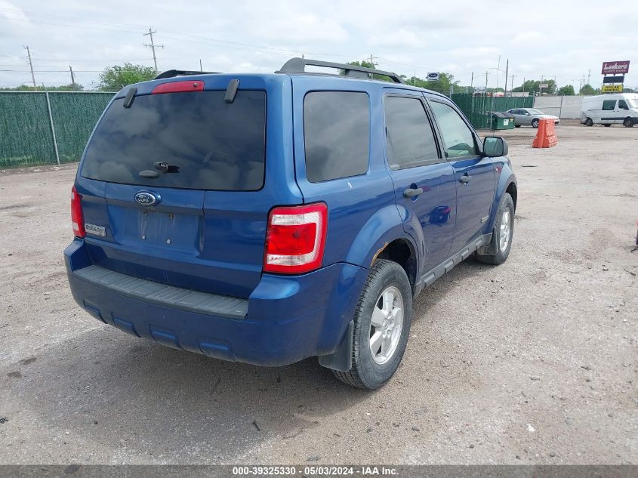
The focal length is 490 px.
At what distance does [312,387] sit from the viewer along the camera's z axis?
3.20 metres

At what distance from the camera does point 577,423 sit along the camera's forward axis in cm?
278

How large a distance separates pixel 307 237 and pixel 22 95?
16.1 m

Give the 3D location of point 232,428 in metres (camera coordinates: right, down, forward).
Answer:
(-0.49, 1.08, 2.81)

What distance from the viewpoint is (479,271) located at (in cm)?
537

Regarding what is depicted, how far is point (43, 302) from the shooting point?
4613 mm

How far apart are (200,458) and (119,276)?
118 centimetres

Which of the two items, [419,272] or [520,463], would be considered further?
[419,272]

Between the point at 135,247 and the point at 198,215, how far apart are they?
0.53 meters

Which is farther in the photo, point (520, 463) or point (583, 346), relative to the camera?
point (583, 346)

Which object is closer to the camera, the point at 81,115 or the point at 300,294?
the point at 300,294

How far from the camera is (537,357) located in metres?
3.51

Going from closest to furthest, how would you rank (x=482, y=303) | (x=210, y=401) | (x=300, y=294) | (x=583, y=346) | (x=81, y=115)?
(x=300, y=294)
(x=210, y=401)
(x=583, y=346)
(x=482, y=303)
(x=81, y=115)

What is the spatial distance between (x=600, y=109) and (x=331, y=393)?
125 ft

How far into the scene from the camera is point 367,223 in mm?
2814

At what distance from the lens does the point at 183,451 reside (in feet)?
8.55

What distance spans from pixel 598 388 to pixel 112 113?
3.53 meters

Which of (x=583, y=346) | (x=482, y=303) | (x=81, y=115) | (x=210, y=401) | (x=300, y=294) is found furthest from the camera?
(x=81, y=115)

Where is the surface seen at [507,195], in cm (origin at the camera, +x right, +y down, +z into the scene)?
(207, -47, 541)

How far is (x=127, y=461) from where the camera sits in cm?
254

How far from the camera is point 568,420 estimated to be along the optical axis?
9.20 ft

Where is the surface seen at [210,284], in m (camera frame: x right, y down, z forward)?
(-0.58, 0.24, 2.62)

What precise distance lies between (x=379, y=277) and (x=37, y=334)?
289cm
